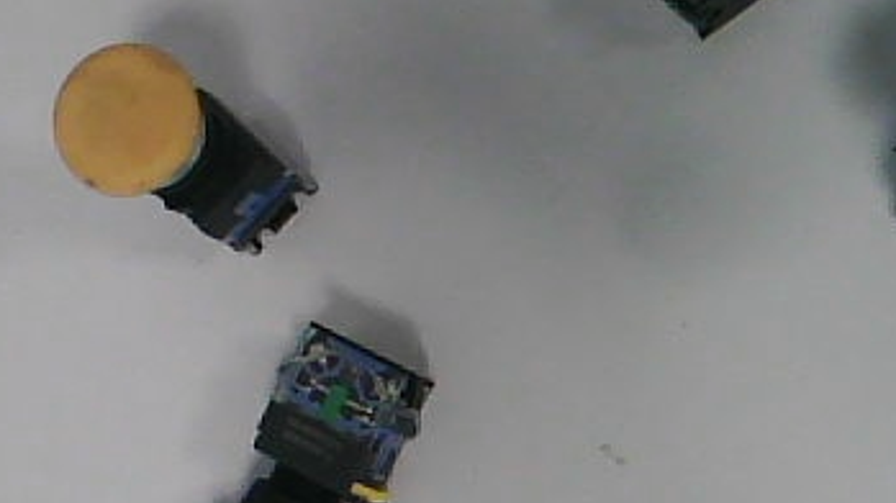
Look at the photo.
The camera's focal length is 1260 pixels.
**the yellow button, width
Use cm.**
3.7 cm

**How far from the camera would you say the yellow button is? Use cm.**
31.1 cm

